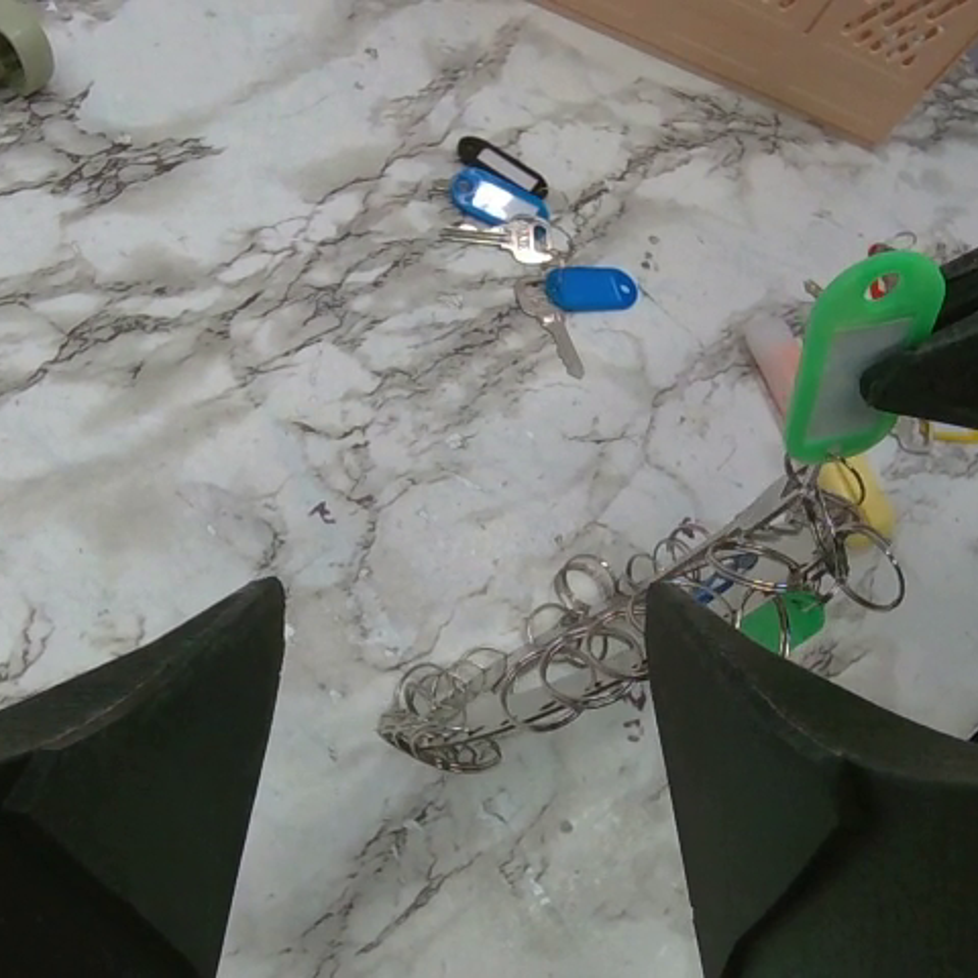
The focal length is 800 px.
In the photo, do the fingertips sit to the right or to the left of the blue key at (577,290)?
left

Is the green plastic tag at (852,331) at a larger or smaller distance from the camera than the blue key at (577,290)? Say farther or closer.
closer

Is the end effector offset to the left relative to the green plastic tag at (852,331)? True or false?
true

